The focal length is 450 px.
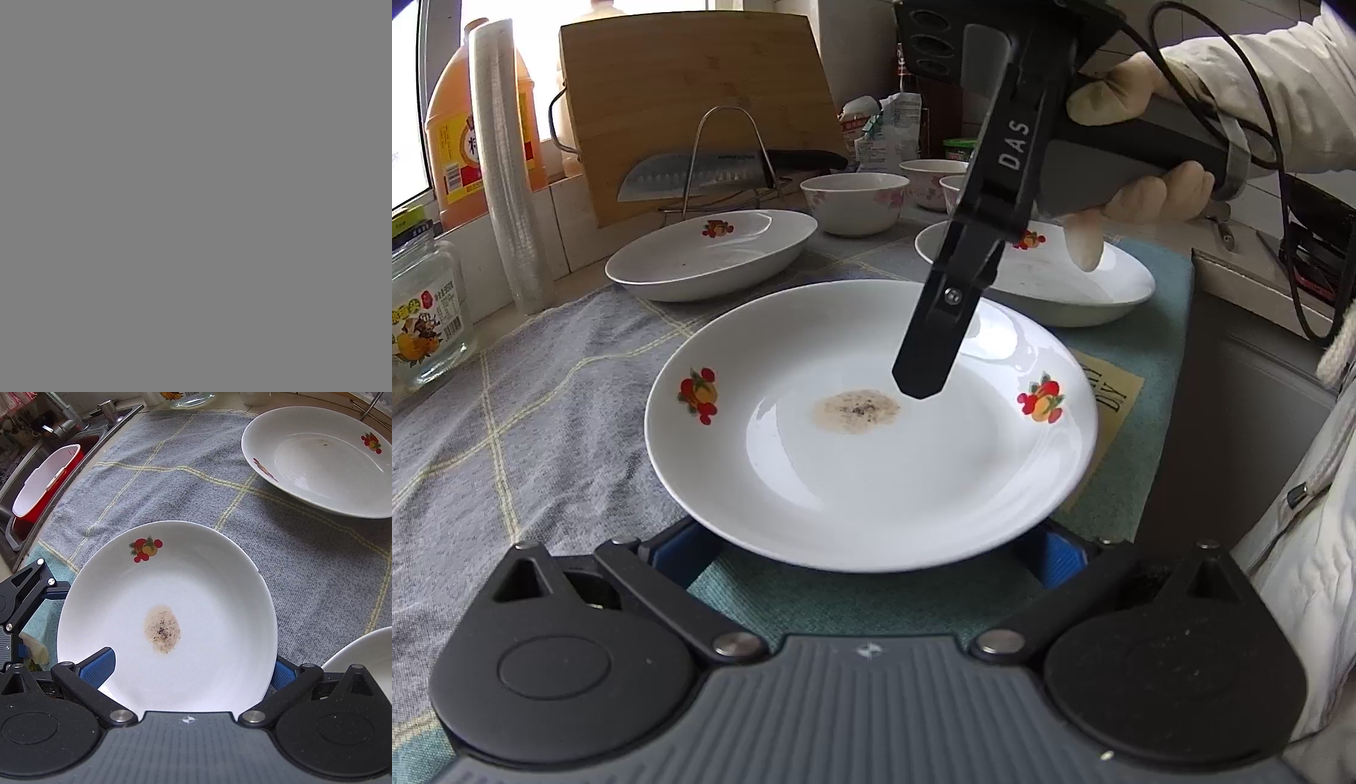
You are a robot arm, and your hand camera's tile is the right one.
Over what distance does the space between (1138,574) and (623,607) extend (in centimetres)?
11.0

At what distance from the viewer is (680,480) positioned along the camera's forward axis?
0.136 m

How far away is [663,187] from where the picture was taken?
388 mm

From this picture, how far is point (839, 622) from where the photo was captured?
0.126m

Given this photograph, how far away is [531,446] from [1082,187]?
0.298 m

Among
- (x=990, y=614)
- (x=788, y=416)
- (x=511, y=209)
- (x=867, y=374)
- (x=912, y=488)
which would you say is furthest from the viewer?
(x=511, y=209)

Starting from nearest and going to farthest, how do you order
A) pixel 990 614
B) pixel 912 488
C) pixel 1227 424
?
pixel 990 614, pixel 912 488, pixel 1227 424

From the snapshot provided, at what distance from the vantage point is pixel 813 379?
22.0cm

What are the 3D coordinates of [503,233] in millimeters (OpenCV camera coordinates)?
(-335, -158, 287)

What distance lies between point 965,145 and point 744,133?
1.121 ft

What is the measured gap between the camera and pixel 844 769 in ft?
0.124

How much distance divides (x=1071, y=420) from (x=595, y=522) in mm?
188

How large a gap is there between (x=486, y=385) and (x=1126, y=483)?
15.61 inches

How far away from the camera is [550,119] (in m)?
0.290

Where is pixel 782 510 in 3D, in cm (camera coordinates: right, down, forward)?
(-3.0, 3.7, 15.3)

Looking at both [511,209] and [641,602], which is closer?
[641,602]

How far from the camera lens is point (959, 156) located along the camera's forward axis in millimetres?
612

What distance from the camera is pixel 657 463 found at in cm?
13.6

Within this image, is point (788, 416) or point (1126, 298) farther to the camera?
point (1126, 298)

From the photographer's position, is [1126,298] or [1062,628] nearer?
[1062,628]

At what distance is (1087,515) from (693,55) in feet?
1.877

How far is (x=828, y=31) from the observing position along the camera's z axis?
52.9 centimetres

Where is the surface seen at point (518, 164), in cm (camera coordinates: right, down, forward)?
(-31.7, -21.8, 26.7)
